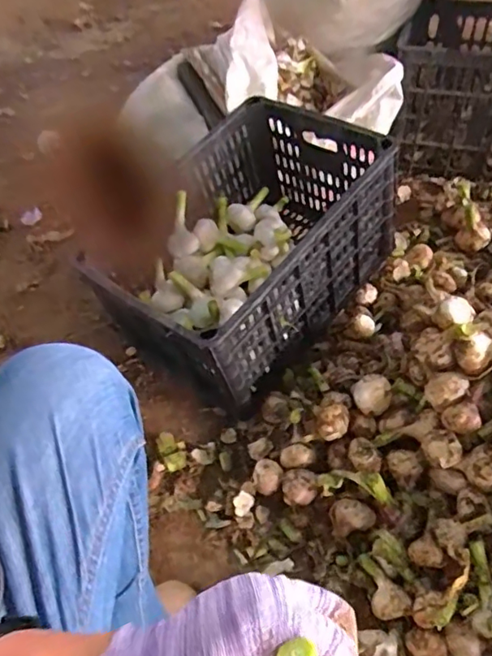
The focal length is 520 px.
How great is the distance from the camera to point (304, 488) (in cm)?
69.7

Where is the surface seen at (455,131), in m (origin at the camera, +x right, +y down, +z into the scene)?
(0.449, -0.415, 1.130)

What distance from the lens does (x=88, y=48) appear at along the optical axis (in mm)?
1838

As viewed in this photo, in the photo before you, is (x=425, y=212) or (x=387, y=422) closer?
(x=387, y=422)

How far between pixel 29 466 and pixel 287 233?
615 millimetres

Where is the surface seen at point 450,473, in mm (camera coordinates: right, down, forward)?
(262, 188, 643)

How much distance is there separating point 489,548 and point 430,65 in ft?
2.996

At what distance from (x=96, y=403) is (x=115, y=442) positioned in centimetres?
3.8

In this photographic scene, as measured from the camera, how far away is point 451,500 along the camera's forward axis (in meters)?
0.656

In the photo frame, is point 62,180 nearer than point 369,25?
No

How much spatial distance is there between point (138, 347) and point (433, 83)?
79.4 centimetres

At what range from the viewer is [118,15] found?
200.2 cm

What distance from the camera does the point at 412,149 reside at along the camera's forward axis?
1.176 meters

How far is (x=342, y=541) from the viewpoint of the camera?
0.672 metres

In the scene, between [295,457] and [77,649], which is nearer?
[77,649]

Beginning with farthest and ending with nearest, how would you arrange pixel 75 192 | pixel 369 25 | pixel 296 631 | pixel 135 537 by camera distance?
pixel 75 192 → pixel 369 25 → pixel 135 537 → pixel 296 631

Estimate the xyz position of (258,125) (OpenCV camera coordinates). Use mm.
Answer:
(23, -343, 920)

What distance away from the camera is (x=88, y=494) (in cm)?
41.1

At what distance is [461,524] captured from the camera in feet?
1.949

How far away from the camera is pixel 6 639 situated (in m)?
0.235

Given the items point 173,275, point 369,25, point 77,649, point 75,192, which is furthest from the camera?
point 75,192

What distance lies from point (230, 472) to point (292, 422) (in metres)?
0.121

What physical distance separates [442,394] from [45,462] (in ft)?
1.539
